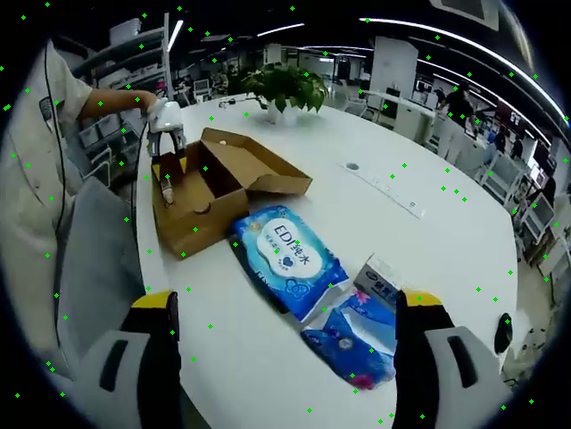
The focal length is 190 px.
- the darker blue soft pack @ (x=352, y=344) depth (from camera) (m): 0.159
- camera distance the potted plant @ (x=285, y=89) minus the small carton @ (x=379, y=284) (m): 0.422
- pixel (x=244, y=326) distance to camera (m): 0.223
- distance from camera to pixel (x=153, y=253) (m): 0.300
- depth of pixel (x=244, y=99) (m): 1.360
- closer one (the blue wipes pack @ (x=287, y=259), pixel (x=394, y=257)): blue wipes pack @ (x=287, y=259)
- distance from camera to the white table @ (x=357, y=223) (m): 0.368
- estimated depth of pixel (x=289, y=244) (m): 0.279
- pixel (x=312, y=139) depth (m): 0.675
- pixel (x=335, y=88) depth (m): 4.286
